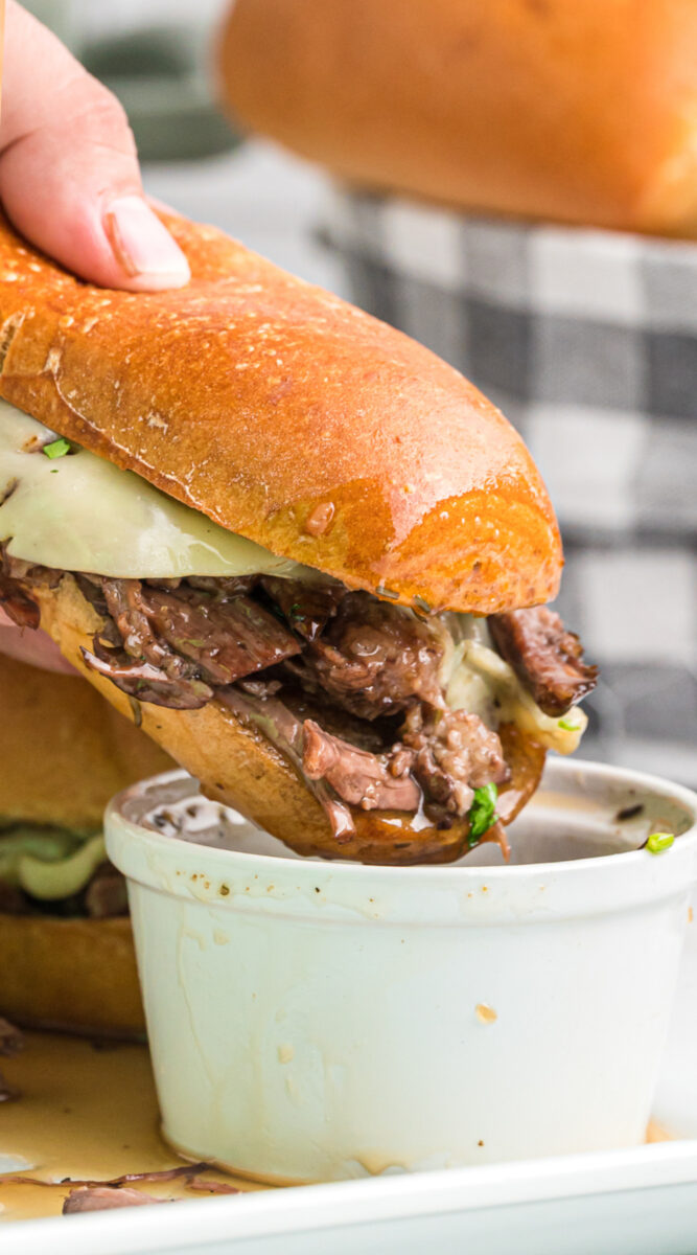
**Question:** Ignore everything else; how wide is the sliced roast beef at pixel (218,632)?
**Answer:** 13 mm.

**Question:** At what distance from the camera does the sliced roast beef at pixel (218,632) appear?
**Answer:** 326 mm.

